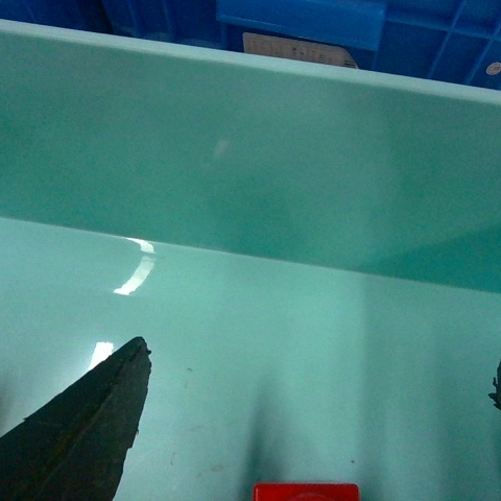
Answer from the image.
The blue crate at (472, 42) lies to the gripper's right.
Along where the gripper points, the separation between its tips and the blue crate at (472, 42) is 22.4 cm.
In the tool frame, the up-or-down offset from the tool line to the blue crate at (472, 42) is 5.9 cm up.
